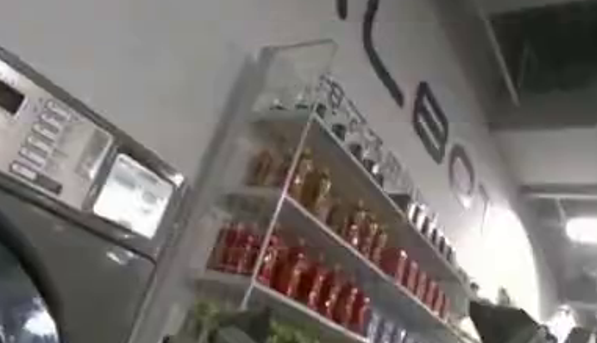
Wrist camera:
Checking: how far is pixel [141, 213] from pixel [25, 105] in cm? About 23 cm.
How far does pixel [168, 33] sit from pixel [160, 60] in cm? Straight line: 12 cm.
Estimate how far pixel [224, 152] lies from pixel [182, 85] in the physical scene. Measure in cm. Looks like 35 cm.
